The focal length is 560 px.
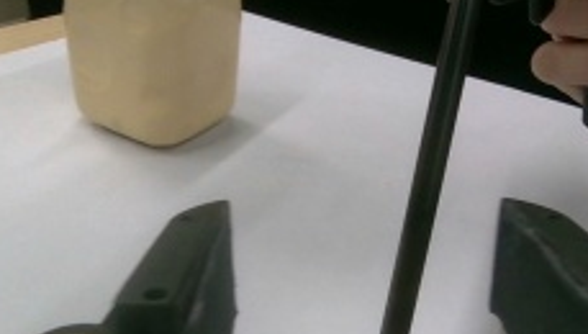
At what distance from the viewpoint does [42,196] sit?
29.1 cm

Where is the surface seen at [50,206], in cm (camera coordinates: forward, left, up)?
(28.4, 12.3, -2.1)

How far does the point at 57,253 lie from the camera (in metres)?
0.255

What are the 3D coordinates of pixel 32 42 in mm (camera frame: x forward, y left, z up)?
(512, 233, 110)

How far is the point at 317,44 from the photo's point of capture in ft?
1.793

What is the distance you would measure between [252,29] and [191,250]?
501 mm

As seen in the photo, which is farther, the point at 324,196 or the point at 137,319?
the point at 324,196

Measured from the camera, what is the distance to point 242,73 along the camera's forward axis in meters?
0.466

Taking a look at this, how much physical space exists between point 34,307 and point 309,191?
157 mm

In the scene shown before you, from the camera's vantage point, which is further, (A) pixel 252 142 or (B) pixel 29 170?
(A) pixel 252 142

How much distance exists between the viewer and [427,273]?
0.272 metres

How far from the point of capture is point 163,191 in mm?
307

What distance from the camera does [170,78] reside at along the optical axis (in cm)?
31.8

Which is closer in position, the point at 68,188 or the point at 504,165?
the point at 68,188

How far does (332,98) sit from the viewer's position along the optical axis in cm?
44.3

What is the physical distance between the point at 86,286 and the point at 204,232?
0.171 m

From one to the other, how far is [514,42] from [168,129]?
1.744 feet

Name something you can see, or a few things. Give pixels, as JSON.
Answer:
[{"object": "black spatula", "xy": [422, 196]}]
